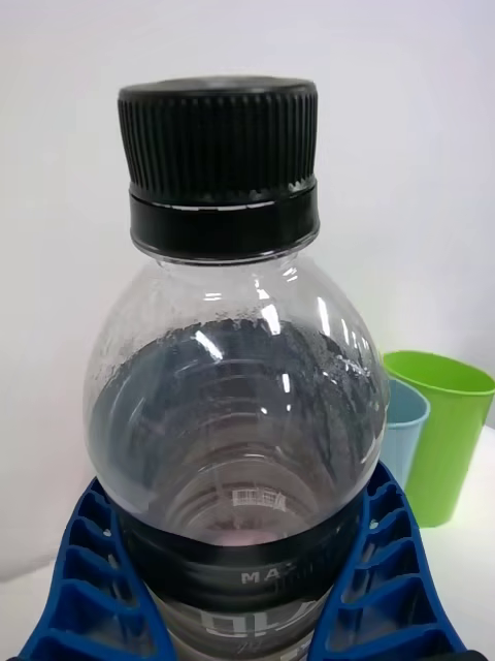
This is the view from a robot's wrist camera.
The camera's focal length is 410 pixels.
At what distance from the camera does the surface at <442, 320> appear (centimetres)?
From the lens, the surface at <442, 320> is about 82.2 centimetres away.

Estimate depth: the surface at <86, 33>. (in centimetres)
The range from the camera to the surface at <86, 33> is 35.2 centimetres.

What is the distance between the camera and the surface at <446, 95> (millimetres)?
The range from the camera to the surface at <446, 95> is 632 millimetres.

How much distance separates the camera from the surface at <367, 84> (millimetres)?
Looking through the camera, the surface at <367, 84> is about 543 millimetres away.

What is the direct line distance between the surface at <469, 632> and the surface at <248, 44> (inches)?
The surface at <248, 44> lies at a distance from the surface at <469, 632> of about 27.2 inches.

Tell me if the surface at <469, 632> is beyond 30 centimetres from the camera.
Yes.

